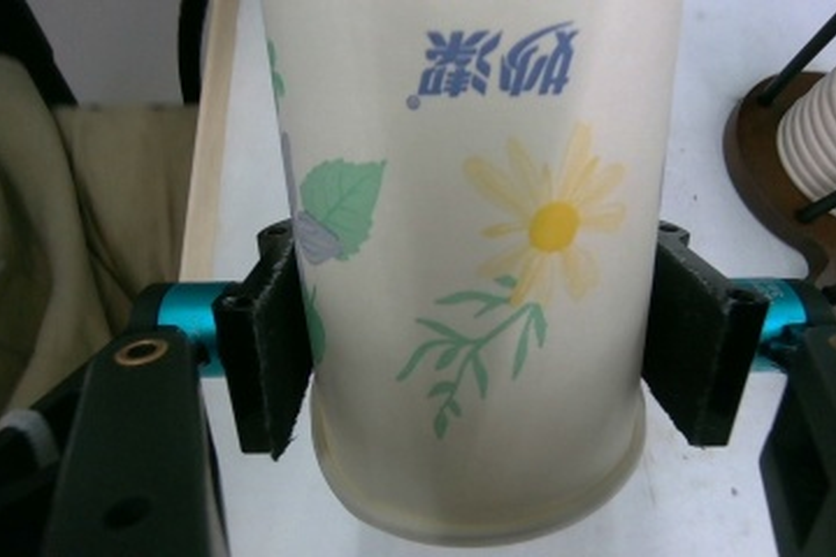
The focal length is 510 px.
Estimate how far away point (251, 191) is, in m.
0.216
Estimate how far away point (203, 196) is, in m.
0.213
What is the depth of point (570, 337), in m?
0.076
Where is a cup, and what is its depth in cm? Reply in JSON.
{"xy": [472, 112], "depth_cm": 6.3}
